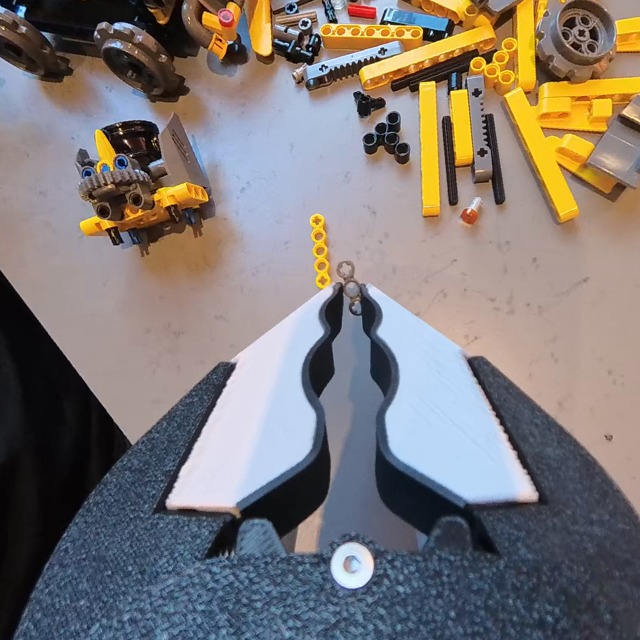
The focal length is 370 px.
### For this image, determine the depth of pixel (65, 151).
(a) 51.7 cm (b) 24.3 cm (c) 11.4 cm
(b) 24.3 cm

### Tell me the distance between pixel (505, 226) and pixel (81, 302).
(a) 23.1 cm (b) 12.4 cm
(a) 23.1 cm

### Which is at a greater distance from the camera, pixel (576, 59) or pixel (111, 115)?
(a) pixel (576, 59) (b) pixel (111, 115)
(b) pixel (111, 115)

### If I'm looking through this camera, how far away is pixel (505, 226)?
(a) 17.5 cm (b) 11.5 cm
(a) 17.5 cm

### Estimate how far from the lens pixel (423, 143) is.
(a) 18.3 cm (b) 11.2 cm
(a) 18.3 cm

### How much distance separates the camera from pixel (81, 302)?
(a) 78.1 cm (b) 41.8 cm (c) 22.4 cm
(c) 22.4 cm

